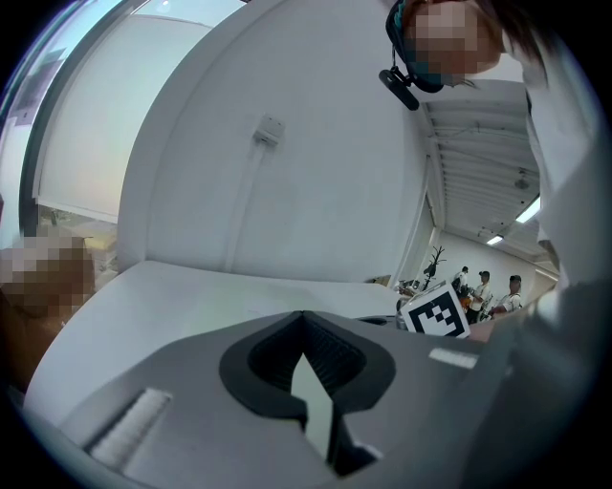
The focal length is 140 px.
> From the camera's point of view, which is nearer: the point at <215, 142> or the point at <379, 308>? Reply in plain English.
The point at <215, 142> is closer to the camera.
> Estimate the camera's range to the point at <270, 215>. Answer in centimetres. Reply in plain English.
Depth: 51 cm.
> How far does the camera sit from the point at <250, 153> (centimetres)? Reply in plain English.
41 cm, roughly.
> Which is the more distant of the point at <390, 243> and the point at <403, 234>? Reply in plain English.
The point at <403, 234> is farther.
> Depth to the point at <418, 272>, please. Answer in centimetres. Reply in plain English.
Roughly 398 cm.
